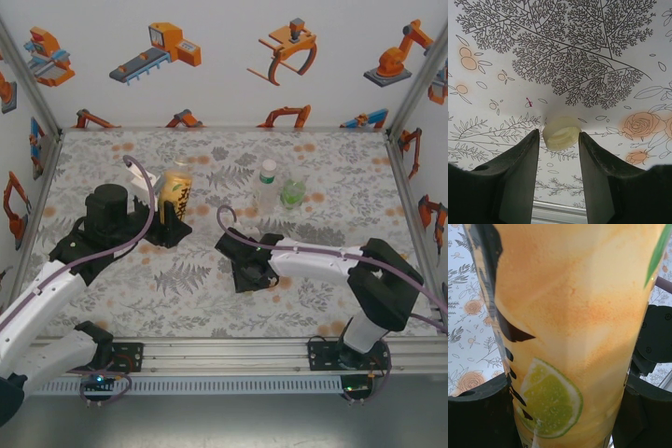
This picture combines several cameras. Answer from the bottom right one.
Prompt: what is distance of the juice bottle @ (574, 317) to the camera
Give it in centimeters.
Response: 5.3 cm

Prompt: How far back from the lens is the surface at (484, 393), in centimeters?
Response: 7.5 cm

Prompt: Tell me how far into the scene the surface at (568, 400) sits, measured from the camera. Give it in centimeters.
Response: 7.0 cm

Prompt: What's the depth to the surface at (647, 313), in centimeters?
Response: 18.7 cm

